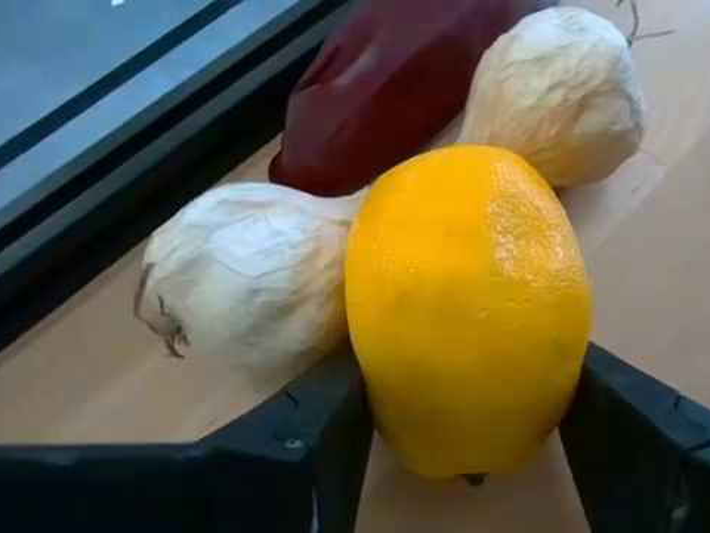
How broad is the larger orange-yellow lemon?
[A] 26 millimetres
[B] 71 millimetres
[C] 43 millimetres
Answer:
C
What would the larger orange-yellow lemon measure tip to tip?
[A] 24 millimetres
[B] 61 millimetres
[C] 38 millimetres
[D] 15 millimetres
Answer:
B
Which one's nearer, the garlic bulb at (555, 101) or the larger orange-yellow lemon?
[A] the larger orange-yellow lemon
[B] the garlic bulb
Answer:
A
